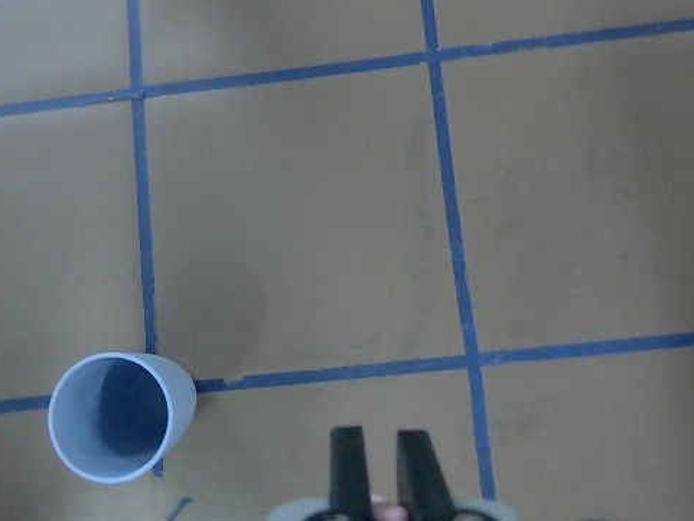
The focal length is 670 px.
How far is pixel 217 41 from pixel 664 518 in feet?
1.620

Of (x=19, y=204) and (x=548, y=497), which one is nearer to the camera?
(x=548, y=497)

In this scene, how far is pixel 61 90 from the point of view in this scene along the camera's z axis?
1.774ft

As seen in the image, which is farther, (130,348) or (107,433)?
(130,348)

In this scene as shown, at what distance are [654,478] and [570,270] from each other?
159mm

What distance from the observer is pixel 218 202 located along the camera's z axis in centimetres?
52.7

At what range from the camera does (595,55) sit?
51.9cm

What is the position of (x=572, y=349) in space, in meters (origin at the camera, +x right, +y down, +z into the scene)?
(0.166, 0.066, 0.504)

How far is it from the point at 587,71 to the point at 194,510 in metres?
0.450

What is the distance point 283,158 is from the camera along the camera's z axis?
1.727 ft

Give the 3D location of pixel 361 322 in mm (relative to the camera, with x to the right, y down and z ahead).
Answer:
(11, 47, 514)

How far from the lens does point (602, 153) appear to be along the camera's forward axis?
513 mm

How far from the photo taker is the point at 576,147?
1.688 feet

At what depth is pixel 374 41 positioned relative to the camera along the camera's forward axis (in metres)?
0.530

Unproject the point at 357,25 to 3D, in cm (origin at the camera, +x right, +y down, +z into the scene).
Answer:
(0.8, -18.9, 53.2)

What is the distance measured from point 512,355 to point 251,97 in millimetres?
285

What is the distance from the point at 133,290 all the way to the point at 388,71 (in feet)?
0.872

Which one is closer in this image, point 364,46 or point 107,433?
point 107,433

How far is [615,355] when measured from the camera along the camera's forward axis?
502 mm

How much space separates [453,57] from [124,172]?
27.8 cm

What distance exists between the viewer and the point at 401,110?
1.719 feet
